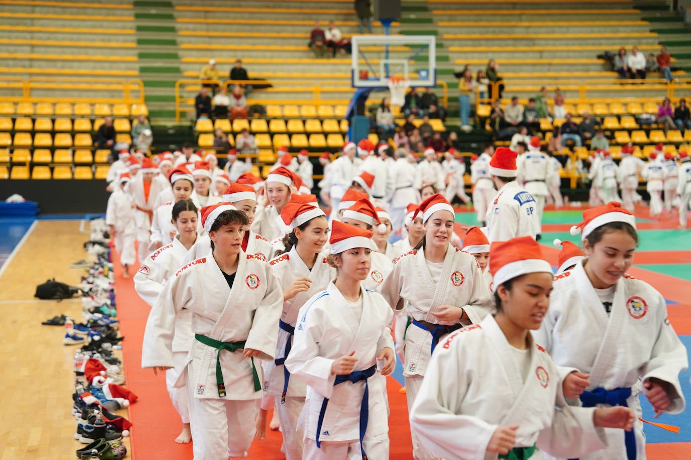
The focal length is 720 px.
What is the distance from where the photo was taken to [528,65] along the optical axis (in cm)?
2747

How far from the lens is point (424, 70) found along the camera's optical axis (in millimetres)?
18125

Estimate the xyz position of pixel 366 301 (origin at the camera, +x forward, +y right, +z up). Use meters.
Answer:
(3.97, 0.12, -0.39)

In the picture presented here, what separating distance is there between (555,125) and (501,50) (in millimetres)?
5040

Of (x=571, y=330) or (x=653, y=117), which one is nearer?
(x=571, y=330)

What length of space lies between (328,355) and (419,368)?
0.85 m

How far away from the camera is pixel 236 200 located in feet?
20.3

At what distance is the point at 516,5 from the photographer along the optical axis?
97.9 ft

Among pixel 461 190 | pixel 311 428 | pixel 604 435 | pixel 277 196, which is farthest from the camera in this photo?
pixel 461 190

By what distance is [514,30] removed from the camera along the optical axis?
94.3 feet

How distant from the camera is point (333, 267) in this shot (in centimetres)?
475

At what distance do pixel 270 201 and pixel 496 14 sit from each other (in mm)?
24662

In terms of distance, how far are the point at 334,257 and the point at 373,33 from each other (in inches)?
953

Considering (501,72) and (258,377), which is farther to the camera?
(501,72)

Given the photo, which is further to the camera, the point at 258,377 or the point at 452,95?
the point at 452,95

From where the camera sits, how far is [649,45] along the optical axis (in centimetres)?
2856

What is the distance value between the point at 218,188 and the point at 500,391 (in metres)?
7.75

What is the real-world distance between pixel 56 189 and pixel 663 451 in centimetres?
1855

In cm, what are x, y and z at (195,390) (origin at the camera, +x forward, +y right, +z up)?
(424, -88, -94)

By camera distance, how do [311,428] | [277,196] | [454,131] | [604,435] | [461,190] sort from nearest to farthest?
1. [604,435]
2. [311,428]
3. [277,196]
4. [461,190]
5. [454,131]

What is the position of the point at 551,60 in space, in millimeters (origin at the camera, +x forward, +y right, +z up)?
(27562, 7866, 6467)

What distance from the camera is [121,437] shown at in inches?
211

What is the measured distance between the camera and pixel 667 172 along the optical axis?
764 inches
